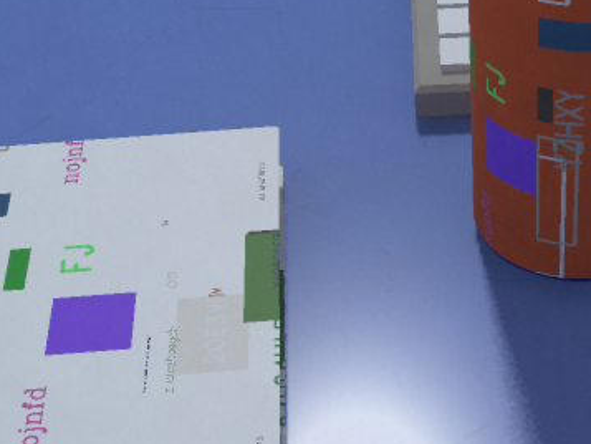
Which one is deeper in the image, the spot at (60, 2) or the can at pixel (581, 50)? spot at (60, 2)
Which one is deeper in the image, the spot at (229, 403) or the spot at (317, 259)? spot at (317, 259)
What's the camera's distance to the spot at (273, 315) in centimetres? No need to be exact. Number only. 47
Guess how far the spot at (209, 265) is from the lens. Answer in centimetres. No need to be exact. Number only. 49
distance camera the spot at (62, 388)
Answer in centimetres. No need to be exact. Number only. 45
